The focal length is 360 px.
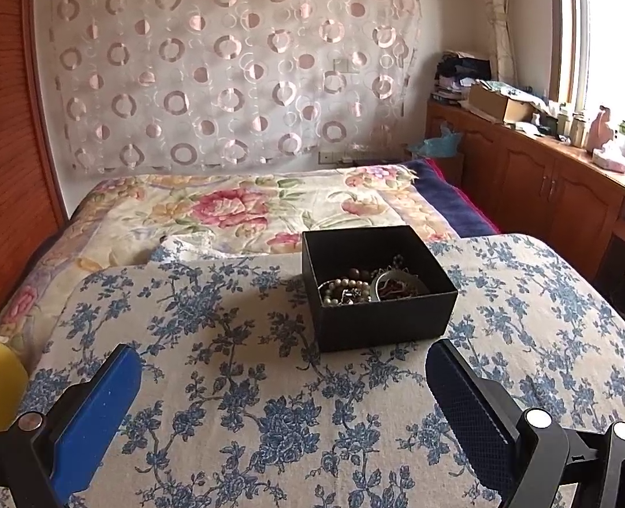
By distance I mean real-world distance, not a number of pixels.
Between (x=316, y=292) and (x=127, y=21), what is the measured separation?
2.084 m

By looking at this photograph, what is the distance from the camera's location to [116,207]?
112.5 cm

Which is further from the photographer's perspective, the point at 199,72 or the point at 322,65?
the point at 322,65

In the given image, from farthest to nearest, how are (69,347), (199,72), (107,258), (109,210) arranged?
(199,72) → (109,210) → (107,258) → (69,347)

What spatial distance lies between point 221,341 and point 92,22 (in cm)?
214.8

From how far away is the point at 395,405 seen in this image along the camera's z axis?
26.7cm

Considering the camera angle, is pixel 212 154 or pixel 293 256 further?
pixel 212 154

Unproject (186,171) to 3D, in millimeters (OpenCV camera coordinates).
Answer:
(-780, -514, 2070)

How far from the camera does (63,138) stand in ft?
5.712

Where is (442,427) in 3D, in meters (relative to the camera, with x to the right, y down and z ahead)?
(0.106, 0.138, 0.247)

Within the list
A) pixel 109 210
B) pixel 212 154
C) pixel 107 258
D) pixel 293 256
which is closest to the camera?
pixel 293 256

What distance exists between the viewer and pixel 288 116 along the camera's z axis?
204.7 cm

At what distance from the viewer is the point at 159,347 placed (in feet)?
1.021

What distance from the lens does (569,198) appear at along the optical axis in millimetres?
1216

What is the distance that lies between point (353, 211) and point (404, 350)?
3.021 ft

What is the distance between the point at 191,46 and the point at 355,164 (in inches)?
49.47

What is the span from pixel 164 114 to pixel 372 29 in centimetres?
136.1

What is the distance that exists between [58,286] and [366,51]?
2025 mm

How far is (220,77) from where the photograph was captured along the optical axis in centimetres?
182.6

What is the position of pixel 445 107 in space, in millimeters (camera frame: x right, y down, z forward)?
(859, -917, 2007)

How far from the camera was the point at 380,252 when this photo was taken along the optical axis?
0.414 meters

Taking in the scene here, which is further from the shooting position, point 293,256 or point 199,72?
point 199,72

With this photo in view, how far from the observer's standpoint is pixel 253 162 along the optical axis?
2.147 meters
